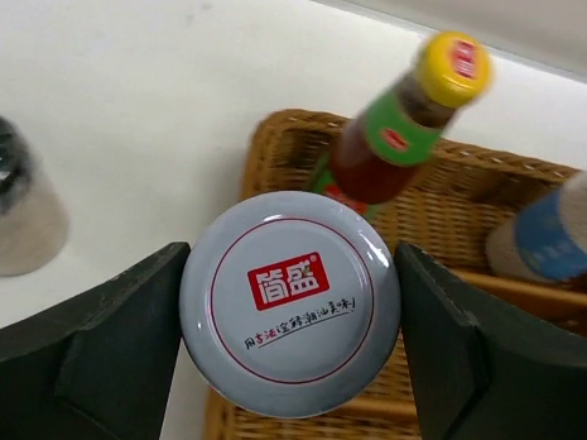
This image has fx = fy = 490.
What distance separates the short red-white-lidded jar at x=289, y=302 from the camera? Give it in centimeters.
13.3
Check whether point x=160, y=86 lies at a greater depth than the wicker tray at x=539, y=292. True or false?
True
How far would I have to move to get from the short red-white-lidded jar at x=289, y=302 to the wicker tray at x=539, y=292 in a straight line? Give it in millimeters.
261
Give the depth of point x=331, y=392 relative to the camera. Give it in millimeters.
128
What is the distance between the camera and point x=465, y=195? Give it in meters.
0.404
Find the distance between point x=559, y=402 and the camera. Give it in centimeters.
5.1
